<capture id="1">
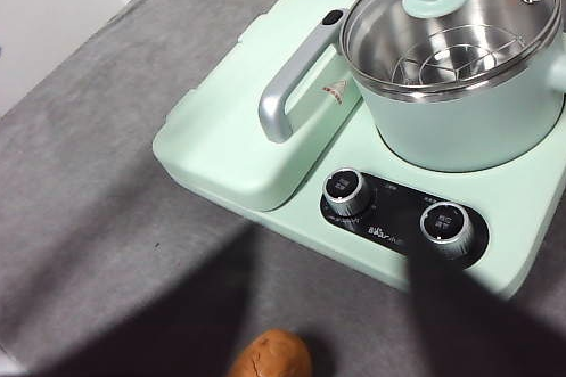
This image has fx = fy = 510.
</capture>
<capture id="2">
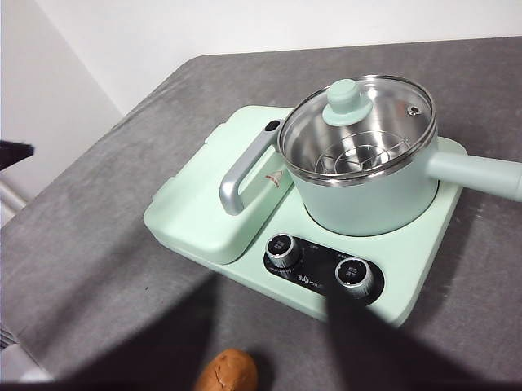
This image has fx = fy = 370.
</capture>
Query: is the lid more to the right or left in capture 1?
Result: right
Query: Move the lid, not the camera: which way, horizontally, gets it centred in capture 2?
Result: left
